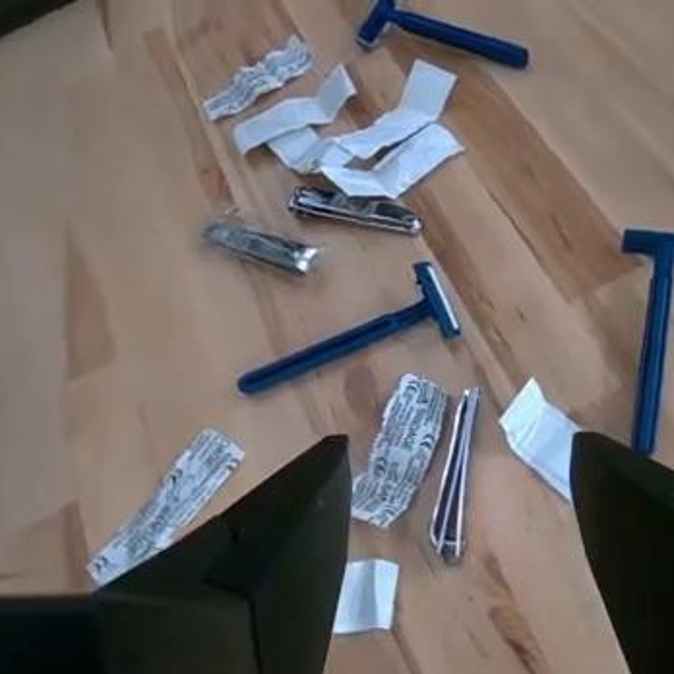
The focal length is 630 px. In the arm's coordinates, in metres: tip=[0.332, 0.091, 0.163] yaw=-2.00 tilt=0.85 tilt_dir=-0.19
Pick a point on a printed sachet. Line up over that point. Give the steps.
Printed sachet: at (403, 450)
Where the gripper would land: (547, 576)
Offset right in the image ≈ -0.058 m
Offset up in the image ≈ 0.055 m
Image right, in the arm's axes = (cos(yaw), sin(yaw)) = (cos(-2.00), sin(-2.00)) = (-0.416, -0.909)
Image up, in the arm's axes = (-sin(yaw), cos(yaw)) = (0.909, -0.416)
Move = offset right · image right + offset up · image up = -0.058 · (-0.416, -0.909) + 0.055 · (0.909, -0.416) = (0.074, 0.030) m
Goal = tip + move = (0.332, 0.091) + (0.074, 0.030) = (0.406, 0.121) m
Length of the move = √(0.074² + 0.030²) = 0.080 m
Lined up to begin with (within 0.02 m)? 0.080 ≥ 0.02, so no
